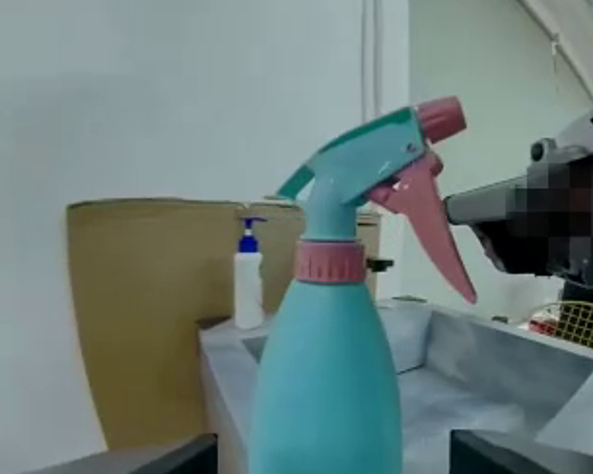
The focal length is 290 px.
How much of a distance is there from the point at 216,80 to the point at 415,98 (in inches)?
27.76

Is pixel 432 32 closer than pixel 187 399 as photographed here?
No

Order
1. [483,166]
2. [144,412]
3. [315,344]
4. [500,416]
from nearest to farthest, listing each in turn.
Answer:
[315,344] < [500,416] < [144,412] < [483,166]

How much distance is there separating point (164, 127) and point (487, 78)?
4.479 ft

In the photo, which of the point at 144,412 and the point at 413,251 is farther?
the point at 413,251

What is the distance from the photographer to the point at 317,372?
0.356 feet

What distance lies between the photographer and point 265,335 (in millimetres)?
418

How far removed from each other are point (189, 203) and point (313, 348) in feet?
1.506

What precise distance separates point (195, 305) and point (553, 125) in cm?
230.4

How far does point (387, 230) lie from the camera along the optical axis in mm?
685

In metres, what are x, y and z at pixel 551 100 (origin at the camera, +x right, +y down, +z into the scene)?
(1.641, -1.009, 1.494)

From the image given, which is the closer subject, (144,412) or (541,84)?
(144,412)

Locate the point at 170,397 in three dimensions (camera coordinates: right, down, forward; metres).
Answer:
(-0.243, 0.286, 0.480)

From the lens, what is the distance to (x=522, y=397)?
1.160ft

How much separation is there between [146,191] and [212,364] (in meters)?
0.330

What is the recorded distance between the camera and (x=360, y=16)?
679 millimetres

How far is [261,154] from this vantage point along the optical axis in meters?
0.583

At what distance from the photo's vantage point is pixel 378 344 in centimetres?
11.7

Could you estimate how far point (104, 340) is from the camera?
1.473 ft

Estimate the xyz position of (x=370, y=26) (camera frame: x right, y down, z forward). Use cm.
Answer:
(17.0, -55.1, 68.1)

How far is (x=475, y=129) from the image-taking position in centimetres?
109.3

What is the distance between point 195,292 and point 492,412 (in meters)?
0.553

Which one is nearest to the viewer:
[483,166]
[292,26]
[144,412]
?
[144,412]
